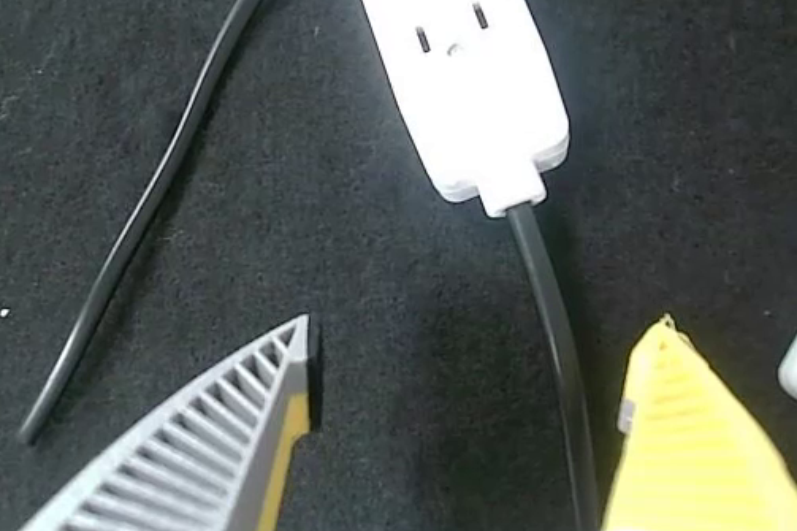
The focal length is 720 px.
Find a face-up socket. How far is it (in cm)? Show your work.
Location: (466, 62)
Edges: (400, 109), (543, 49)
Size in the image = √((543 − 400)² + (109 − 49)²) = 155 px
Physical size ≈ 3.0 cm
Depth = focal length × physical size / size in the image = 720 × 3.0 / 155 = 13.9 cm
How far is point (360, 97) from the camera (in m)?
0.17
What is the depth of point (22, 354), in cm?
17.7
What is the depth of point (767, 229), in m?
0.14
